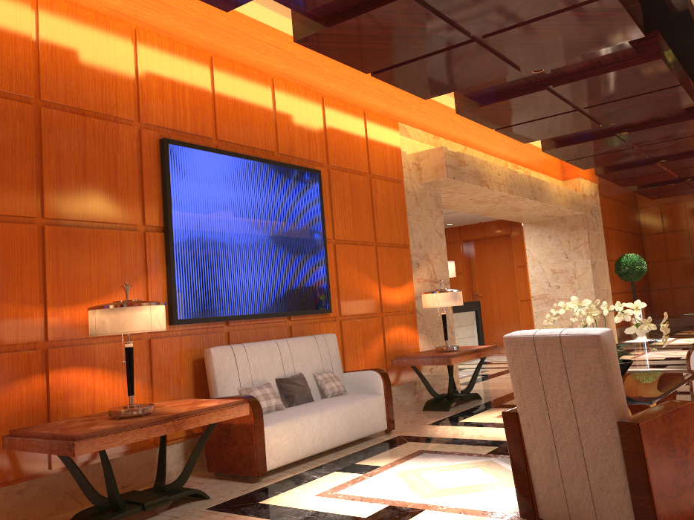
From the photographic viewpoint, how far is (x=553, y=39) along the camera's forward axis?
5.58m

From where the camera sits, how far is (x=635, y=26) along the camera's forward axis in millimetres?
5442

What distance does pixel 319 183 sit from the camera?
6.66 metres

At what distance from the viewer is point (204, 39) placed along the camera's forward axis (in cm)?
567

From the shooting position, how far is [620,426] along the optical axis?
281cm

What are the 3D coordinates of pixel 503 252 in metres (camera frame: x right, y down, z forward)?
(3.84, -0.19, 16.24)

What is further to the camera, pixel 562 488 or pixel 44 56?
pixel 44 56

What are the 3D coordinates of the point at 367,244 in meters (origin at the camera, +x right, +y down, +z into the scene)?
(0.23, -0.17, 7.40)

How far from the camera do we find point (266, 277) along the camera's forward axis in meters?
5.86

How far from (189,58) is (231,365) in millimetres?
2575

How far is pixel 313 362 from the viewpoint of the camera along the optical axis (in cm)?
587

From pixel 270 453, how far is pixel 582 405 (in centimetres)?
246

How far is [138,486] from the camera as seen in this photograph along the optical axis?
4687mm

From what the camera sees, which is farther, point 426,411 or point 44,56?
point 426,411

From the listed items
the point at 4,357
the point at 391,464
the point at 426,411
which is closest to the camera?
the point at 4,357

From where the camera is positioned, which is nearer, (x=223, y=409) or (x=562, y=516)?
(x=562, y=516)

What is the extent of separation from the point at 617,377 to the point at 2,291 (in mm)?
3463

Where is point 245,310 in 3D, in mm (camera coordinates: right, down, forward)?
(-863, 426, 5606)

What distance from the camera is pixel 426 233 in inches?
339

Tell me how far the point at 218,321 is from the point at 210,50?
7.80 ft

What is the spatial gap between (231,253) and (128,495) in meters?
2.13

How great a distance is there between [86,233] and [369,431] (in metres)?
2.84

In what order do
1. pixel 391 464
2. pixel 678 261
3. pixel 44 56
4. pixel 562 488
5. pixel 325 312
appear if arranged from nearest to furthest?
pixel 562 488
pixel 44 56
pixel 391 464
pixel 325 312
pixel 678 261
